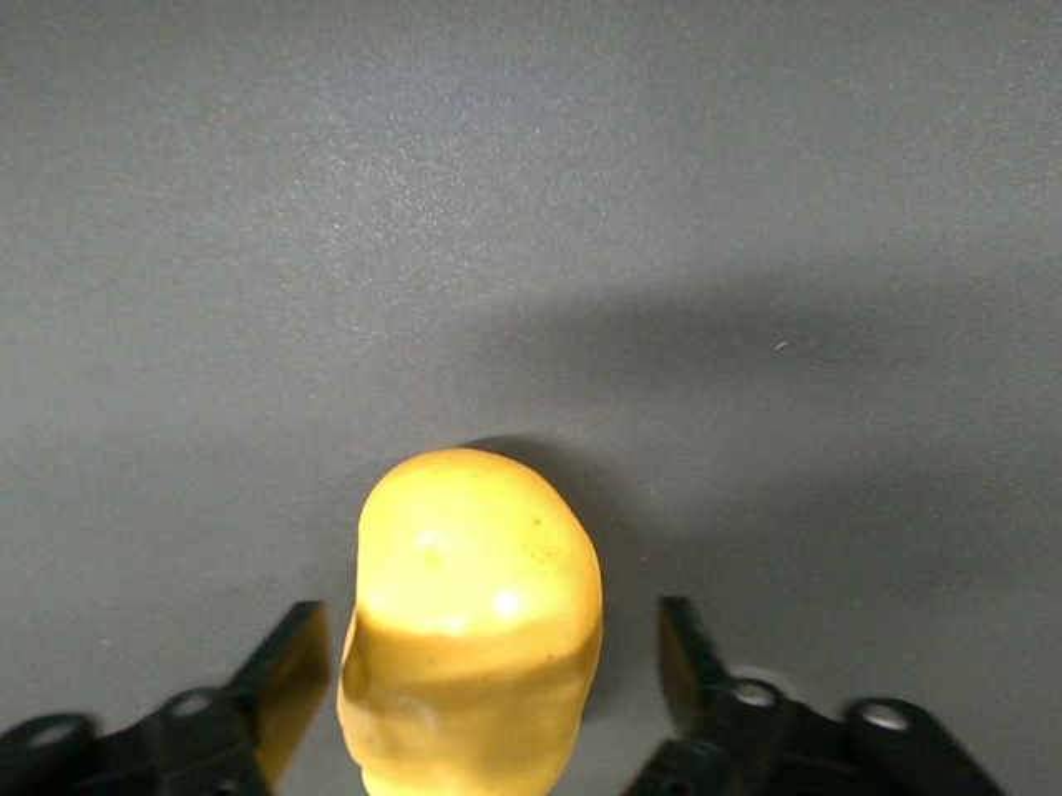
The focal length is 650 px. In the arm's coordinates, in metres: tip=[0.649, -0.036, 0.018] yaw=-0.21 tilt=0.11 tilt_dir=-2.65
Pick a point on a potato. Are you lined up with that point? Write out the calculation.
Potato: at (473, 622)
Going straight down, the gripper lands at: (495, 648)
Gap right in the picture ≈ 0.002 m
Gap up in the picture ≈ 0.026 m
Picture right, in the arm's axes = (cos(yaw), sin(yaw)) = (cos(-0.21), sin(-0.21)) = (0.978, -0.208)
Picture up, in the arm's axes = (-sin(yaw), cos(yaw)) = (0.208, 0.978)
Move = gap right × picture right + gap up × picture up = 0.002 × (0.978, -0.208) + 0.026 × (0.208, 0.978) = (0.007, 0.025) m
Goal = tip + move = (0.649, -0.036) + (0.007, 0.025) = (0.656, -0.011) m
Distance to move = √(0.007² + 0.025²) = 0.026 m
Lined up (within 0.02 m)? 0.026 ≥ 0.02, so no
